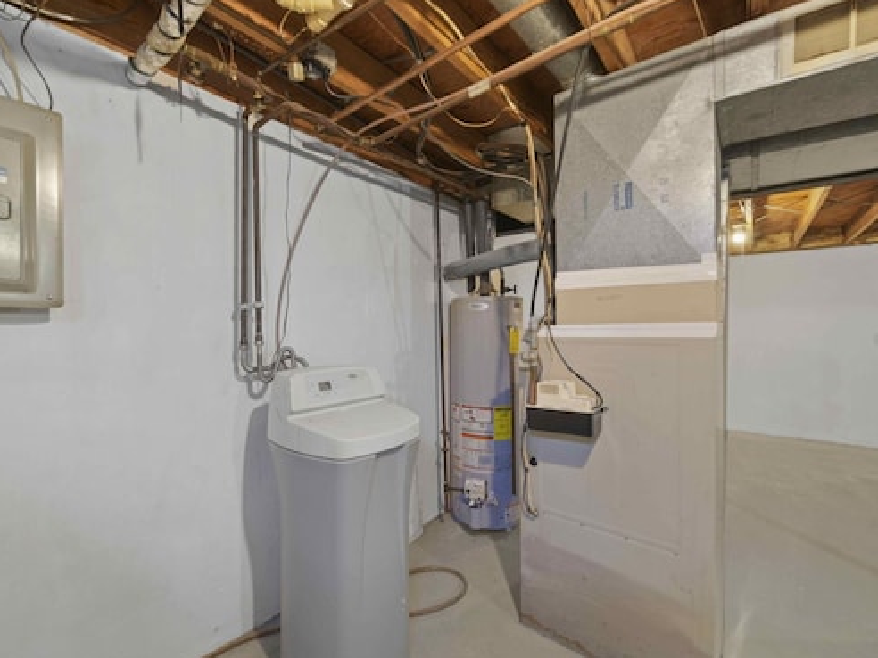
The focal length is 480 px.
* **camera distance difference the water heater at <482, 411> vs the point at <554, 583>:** 0.79 meters.
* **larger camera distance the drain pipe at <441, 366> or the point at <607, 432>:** The drain pipe at <441, 366>.
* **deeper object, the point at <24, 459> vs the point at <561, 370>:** The point at <561, 370>.
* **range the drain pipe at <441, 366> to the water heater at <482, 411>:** 0.40 meters.
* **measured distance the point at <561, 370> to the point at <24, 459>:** 1.78 meters.
